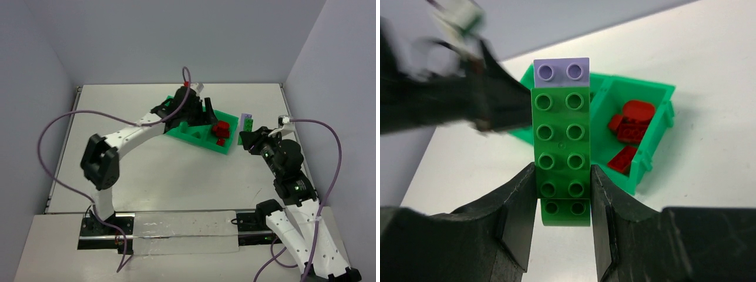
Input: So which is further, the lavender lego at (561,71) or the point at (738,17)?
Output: the point at (738,17)
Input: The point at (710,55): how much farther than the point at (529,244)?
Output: 31.2 cm
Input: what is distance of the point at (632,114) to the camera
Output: 41.2 cm
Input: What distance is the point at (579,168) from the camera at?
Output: 12.7 cm
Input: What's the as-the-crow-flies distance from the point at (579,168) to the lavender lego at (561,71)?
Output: 5.4 cm
